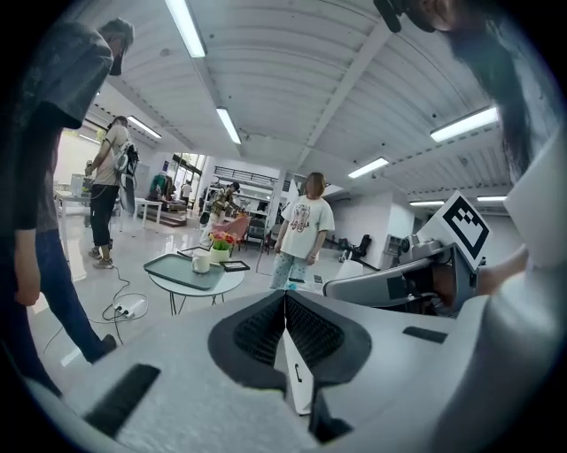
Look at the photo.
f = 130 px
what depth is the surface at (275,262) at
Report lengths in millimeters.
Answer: Approx. 1414 mm
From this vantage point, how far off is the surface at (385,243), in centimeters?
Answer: Approx. 373.1 cm
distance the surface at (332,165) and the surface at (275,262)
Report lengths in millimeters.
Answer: Approx. 3321 mm
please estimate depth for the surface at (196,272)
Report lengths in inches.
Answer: Approx. 21.3 in
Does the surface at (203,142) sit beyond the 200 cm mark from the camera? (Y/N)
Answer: Y
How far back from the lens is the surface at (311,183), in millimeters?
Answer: Approx. 1311 mm
